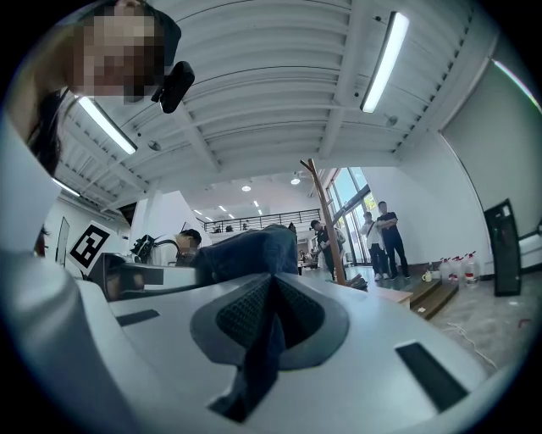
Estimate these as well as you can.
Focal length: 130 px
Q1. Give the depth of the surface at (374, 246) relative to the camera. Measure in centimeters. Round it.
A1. approx. 251 centimeters

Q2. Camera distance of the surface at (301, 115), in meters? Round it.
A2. approx. 1.47 meters

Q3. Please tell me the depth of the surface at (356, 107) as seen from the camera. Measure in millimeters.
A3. approx. 1118 millimeters

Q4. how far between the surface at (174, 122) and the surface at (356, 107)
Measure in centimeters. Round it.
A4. approx. 235 centimeters

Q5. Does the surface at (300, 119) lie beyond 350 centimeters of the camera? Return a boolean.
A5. false

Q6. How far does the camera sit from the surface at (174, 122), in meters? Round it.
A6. approx. 1.25 meters

